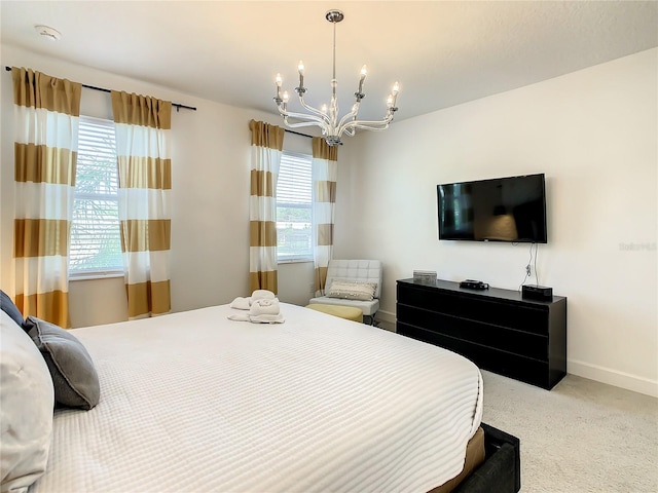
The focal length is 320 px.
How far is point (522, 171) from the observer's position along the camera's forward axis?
10.5 feet

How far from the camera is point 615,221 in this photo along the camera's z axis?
2.68 meters

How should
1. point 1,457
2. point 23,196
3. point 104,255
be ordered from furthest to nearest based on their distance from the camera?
point 104,255 → point 23,196 → point 1,457

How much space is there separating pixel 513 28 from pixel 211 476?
2972 mm

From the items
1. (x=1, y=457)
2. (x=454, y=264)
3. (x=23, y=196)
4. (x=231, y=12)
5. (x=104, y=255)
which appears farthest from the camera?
(x=454, y=264)

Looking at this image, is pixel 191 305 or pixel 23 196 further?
pixel 191 305

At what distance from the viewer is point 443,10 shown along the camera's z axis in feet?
6.76

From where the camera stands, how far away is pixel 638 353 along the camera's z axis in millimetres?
2584

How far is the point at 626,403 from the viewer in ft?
7.94

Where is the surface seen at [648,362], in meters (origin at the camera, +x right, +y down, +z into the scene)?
(2.51, 0.91, 2.55)

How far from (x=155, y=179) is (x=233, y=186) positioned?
0.84 m

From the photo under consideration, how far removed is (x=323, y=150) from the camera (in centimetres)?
439

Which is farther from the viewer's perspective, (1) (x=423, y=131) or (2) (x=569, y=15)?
(1) (x=423, y=131)

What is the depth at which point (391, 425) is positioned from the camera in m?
1.07

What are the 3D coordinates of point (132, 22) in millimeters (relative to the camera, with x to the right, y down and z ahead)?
(-1331, -1518, 2191)

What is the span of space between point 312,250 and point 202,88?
229cm

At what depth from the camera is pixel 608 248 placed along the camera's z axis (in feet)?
8.90

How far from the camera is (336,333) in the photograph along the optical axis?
193cm

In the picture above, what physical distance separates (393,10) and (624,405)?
10.6 ft

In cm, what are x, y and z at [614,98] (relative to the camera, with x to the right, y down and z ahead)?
(234, -122, 266)

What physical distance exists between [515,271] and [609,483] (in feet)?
6.26

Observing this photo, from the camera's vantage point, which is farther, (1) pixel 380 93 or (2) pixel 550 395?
(1) pixel 380 93

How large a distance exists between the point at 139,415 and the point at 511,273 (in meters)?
3.32
